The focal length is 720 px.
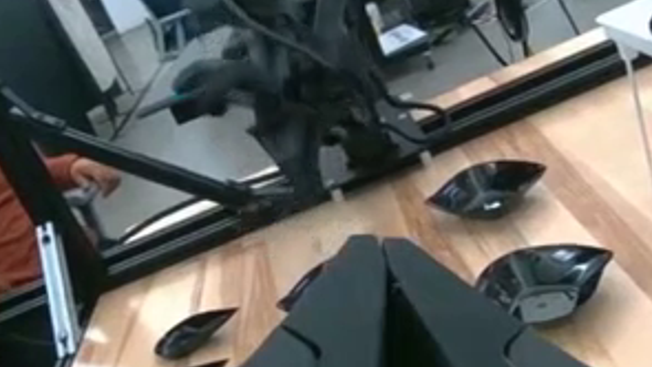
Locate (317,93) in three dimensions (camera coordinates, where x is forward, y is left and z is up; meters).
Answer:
(0.723, 0.009, 0.091)

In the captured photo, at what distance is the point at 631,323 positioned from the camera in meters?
0.474

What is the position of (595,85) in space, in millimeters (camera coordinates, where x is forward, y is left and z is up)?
(832, -313, 115)

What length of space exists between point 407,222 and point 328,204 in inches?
5.64

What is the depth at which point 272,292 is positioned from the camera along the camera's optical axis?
2.356 ft

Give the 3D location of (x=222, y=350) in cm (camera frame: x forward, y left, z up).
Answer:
(66.4, 9.6, -15.2)

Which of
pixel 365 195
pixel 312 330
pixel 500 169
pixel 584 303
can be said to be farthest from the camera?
pixel 365 195

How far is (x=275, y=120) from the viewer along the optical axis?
27.78 inches

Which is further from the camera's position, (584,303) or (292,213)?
(292,213)

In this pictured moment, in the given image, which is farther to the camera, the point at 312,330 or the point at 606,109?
the point at 606,109

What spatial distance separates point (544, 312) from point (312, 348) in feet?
1.517

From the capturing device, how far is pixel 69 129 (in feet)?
2.650

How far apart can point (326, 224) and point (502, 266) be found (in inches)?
11.34

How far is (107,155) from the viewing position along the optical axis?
809 mm

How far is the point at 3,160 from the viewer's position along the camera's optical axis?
0.770 m

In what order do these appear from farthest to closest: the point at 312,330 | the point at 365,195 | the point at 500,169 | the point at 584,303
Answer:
the point at 365,195
the point at 500,169
the point at 584,303
the point at 312,330

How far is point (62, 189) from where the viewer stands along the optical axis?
0.833 metres

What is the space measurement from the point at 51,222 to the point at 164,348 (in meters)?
0.228

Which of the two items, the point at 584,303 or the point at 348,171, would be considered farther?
the point at 348,171

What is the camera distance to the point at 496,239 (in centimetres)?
63.1

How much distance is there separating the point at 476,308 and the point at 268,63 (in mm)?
600

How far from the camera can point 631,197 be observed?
602 mm

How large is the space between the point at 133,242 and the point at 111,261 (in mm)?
43
